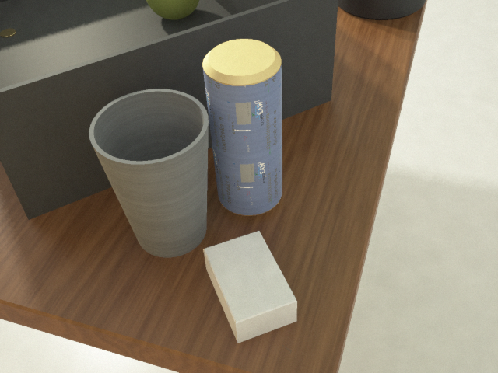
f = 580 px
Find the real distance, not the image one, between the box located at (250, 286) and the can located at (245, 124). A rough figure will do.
109mm.
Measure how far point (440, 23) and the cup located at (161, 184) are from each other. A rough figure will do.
2142mm.
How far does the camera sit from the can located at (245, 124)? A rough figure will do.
391mm.
